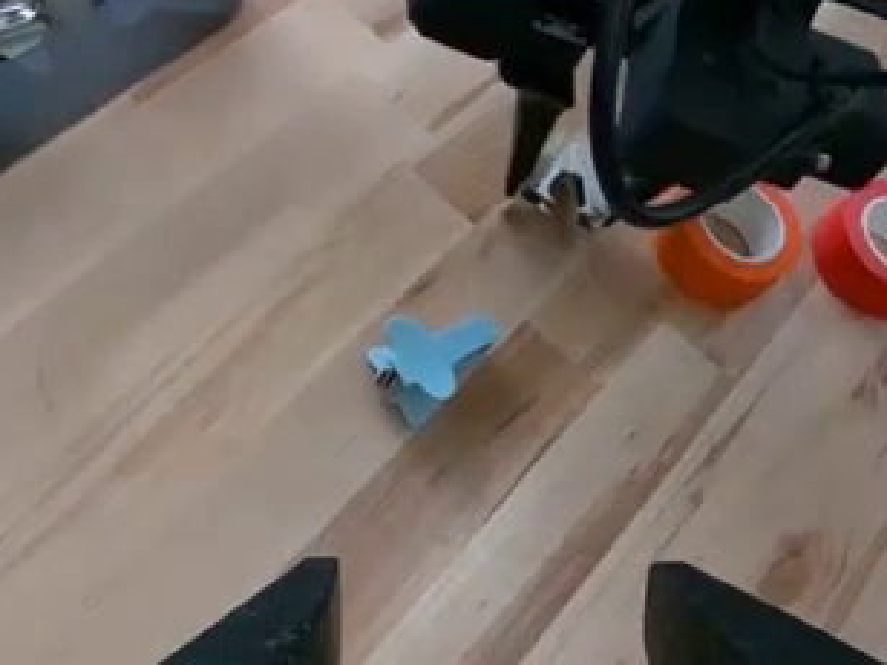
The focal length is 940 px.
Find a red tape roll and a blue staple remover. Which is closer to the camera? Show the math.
Red tape roll: at (885, 254), depth ~ 45.0 cm
Blue staple remover: at (424, 358), depth ~ 35.6 cm
Comparison: 35.6 < 45.0
Closer to the camera: blue staple remover
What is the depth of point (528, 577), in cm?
36.4
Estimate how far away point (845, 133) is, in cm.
33.3
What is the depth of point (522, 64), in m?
0.326
